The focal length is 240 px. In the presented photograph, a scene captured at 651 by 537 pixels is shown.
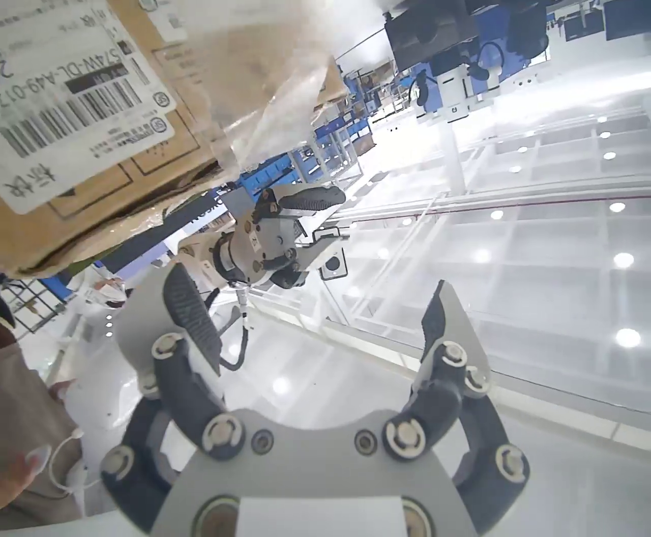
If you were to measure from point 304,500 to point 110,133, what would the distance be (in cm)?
14.6

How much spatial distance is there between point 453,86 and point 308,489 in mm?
4301

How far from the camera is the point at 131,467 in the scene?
0.196ft

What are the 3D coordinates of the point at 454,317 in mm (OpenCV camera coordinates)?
(53, 17, 92)

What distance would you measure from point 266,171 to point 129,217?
18.962 ft

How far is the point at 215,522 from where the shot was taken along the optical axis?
0.047 m

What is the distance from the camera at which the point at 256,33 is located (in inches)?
5.46

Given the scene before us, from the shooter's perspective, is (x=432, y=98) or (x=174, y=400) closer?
(x=174, y=400)

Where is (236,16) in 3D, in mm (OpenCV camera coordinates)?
(-46, -149, 130)

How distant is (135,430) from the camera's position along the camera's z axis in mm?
69

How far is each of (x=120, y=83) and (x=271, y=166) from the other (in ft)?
19.130

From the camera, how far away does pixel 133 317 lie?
0.082 m

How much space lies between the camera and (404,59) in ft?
9.866

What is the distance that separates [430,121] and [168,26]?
4.374 meters

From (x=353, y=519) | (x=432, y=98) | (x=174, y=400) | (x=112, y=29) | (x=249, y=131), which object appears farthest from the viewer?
(x=432, y=98)

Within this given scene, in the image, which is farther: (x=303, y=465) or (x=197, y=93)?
(x=197, y=93)

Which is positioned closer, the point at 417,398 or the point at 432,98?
the point at 417,398

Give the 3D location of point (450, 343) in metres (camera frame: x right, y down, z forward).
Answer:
(0.043, 0.023, 0.078)

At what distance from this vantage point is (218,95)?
0.128 meters

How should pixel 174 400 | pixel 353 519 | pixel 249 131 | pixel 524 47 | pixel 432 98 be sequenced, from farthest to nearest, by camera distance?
pixel 432 98
pixel 524 47
pixel 249 131
pixel 174 400
pixel 353 519

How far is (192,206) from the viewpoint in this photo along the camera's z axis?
150.3 cm

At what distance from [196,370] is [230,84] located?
0.486ft

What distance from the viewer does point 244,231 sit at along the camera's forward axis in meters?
0.236
